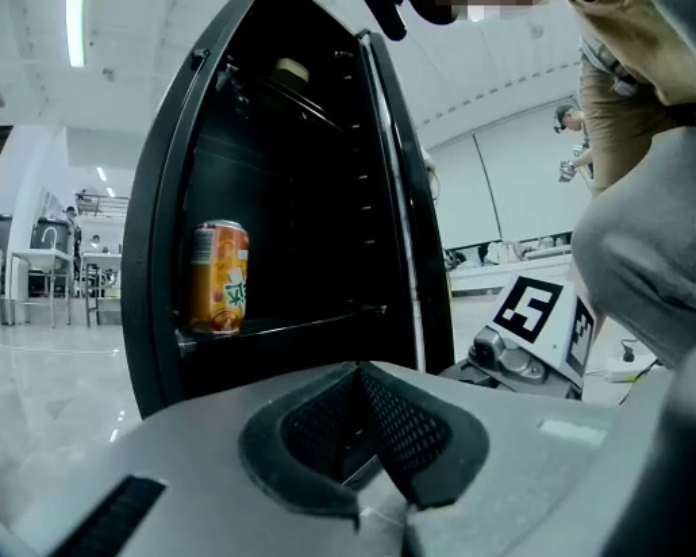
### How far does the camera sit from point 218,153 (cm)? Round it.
37 cm

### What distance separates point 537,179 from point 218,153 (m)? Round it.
3.43 m

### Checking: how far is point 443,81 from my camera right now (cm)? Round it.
183 cm

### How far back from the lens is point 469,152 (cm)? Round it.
250 cm

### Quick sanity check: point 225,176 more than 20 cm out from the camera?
Yes

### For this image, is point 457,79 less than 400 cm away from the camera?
Yes

